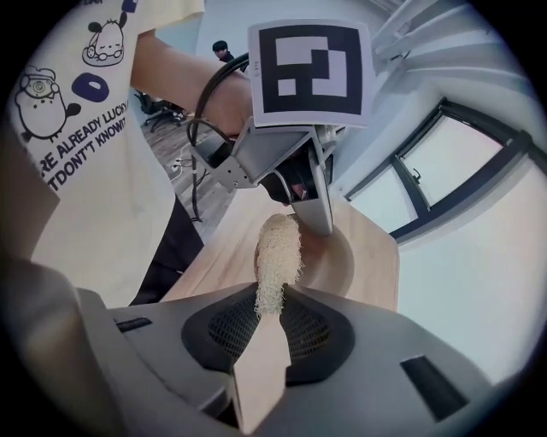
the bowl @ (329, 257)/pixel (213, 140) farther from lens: bowl @ (329, 257)
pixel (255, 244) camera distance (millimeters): 280
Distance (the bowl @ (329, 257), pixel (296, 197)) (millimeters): 90
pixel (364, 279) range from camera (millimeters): 326
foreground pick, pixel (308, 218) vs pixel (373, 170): pixel (308, 218)
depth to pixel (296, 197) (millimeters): 125
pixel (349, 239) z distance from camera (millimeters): 383
